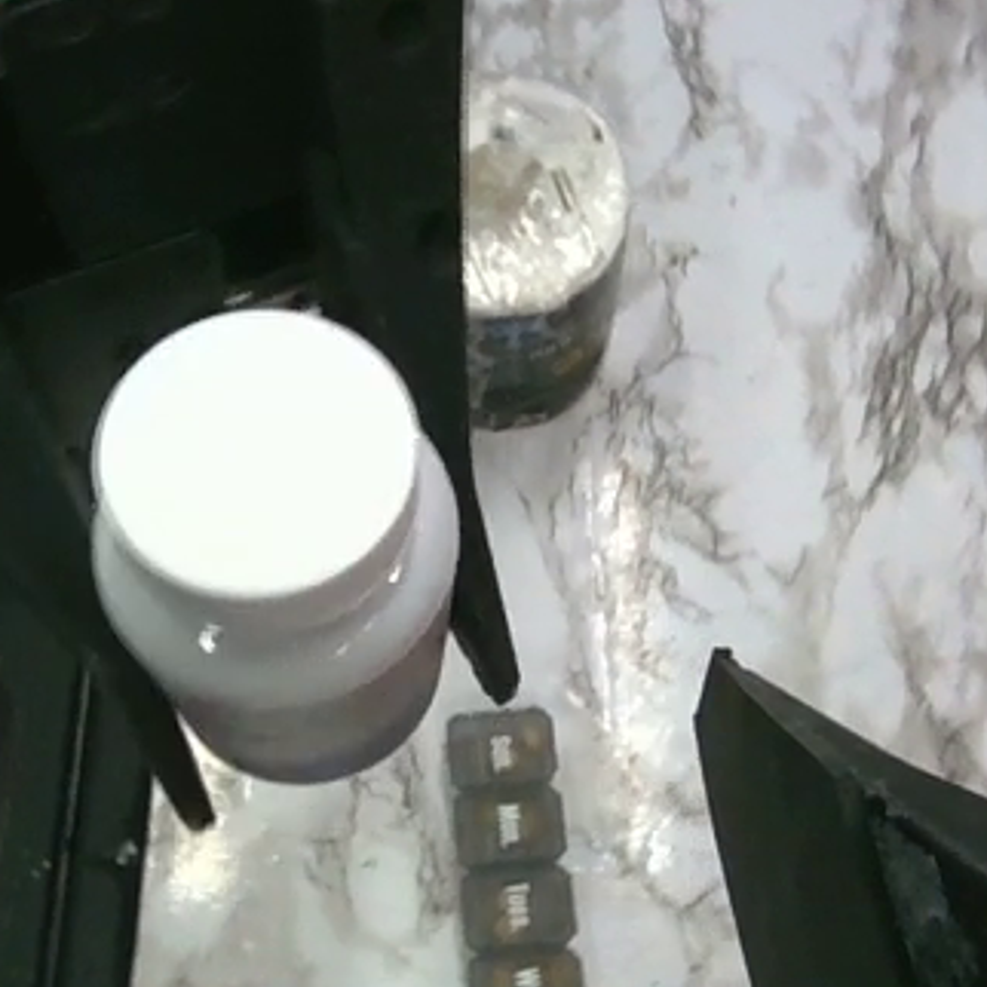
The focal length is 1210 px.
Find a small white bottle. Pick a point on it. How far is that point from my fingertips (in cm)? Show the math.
Where the fingertips would meet: at (354, 702), depth ≈ 14.9 cm
Small white bottle: at (277, 507), depth ≈ 14.0 cm
Forward = object depth − fingertip depth = 14.0 − 14.9 = -0.9 cm
Right of the fingertips ≈ -0.9 cm
Down from the fingertips ≈ -2.4 cm
Straight-line distance = √(forward² + right² + down²) = √((-0.9)² + (-0.9)² + (-2.4)²) = 2.7 cm
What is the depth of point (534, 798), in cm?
43.7
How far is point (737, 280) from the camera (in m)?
0.532
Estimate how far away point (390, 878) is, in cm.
45.3
